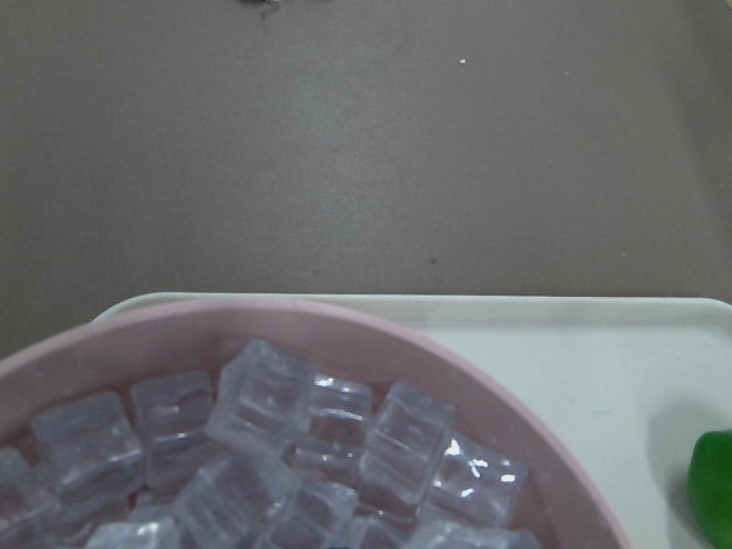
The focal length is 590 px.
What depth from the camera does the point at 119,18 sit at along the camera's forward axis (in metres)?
0.297

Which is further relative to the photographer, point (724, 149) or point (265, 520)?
point (724, 149)

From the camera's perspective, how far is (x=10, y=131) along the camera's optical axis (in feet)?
0.873

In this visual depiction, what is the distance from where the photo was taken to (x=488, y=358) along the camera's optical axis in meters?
0.261

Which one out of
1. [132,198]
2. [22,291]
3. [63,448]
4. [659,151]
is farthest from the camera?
[659,151]

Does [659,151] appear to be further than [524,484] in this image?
Yes

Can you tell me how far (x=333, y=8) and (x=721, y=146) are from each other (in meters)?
0.235

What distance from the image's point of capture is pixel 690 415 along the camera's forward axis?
0.872 feet

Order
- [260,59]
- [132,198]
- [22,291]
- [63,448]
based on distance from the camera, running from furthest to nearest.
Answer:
1. [260,59]
2. [132,198]
3. [22,291]
4. [63,448]

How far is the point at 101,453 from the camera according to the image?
158 mm

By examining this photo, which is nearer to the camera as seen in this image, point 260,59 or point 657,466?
point 657,466

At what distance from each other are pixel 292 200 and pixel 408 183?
0.058m

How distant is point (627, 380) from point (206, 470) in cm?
19.3

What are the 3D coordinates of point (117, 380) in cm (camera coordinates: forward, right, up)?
(16.2, -6.7, -2.9)

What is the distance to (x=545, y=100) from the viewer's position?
1.064 feet

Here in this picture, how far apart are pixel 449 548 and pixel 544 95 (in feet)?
0.838

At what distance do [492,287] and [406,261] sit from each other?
0.042 meters

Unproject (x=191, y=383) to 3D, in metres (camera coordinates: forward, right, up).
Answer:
(0.169, -0.049, -0.031)

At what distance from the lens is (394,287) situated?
268 mm

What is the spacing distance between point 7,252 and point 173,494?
0.467 ft

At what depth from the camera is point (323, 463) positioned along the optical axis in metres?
0.169

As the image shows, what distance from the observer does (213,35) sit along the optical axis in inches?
11.94

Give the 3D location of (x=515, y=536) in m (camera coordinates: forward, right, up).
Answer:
(0.156, 0.039, -0.069)
